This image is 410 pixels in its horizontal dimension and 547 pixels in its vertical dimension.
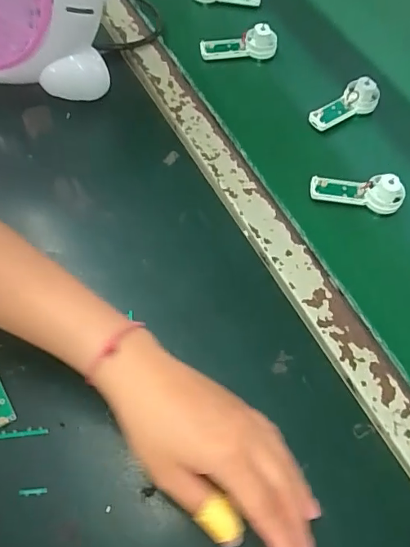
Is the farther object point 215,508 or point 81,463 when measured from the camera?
point 81,463

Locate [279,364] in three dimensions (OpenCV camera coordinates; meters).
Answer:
(0.063, 0.076, 0.374)

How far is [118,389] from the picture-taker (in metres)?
0.264

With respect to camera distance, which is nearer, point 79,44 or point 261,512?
point 261,512

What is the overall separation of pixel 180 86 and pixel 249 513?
18.20 inches

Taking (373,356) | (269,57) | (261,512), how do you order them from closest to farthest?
(261,512), (373,356), (269,57)

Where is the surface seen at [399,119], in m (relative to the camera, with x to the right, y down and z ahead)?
(0.219, -0.171, 0.523)

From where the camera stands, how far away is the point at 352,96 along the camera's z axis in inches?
20.68

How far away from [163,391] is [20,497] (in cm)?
14.6

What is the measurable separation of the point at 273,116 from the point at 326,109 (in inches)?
2.33

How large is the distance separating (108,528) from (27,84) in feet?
1.466

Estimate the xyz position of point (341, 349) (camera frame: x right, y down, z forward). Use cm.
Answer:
(11.7, 6.5, 38.4)

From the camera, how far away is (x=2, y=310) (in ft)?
0.975

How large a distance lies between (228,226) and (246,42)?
10.54 inches

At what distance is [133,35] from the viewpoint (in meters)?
0.585

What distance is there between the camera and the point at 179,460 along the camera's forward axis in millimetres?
248

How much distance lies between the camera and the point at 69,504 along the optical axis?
31.2 cm

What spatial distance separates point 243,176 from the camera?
47.9 cm

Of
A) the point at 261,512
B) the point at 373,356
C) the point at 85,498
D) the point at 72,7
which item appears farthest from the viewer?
the point at 72,7

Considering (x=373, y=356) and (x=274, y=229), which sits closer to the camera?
(x=373, y=356)

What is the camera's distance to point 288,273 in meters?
0.419

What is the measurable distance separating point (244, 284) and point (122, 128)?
0.229 metres

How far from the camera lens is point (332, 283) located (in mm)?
423
